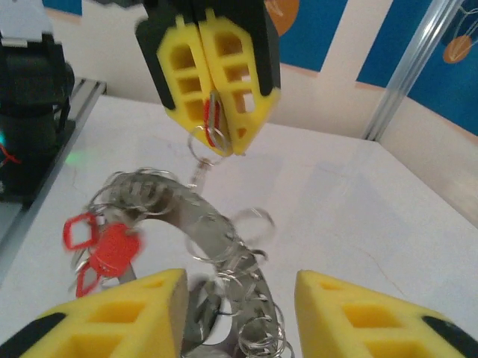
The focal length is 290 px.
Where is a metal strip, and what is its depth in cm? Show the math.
Position in the image: (426, 42)
Edges: (400, 61), (419, 72)
Apparent size = √((419 - 400)² + (72 - 61)²) = 22 px
Actual size ≈ 5.6 cm
Depth = focal length · actual size / apparent size = 290 · 5.6 / 22 = 73.8 cm
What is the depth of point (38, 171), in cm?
35.5
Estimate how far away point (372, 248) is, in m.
0.410
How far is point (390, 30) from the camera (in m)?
0.694
